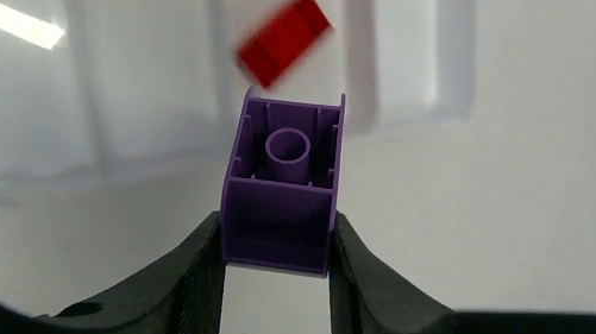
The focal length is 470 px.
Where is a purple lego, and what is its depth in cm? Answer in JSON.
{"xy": [292, 212], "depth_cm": 13.3}
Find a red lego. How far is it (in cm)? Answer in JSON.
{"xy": [300, 24], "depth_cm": 29.2}
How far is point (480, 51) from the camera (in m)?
0.406
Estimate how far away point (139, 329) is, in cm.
6.4
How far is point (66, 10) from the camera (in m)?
0.242
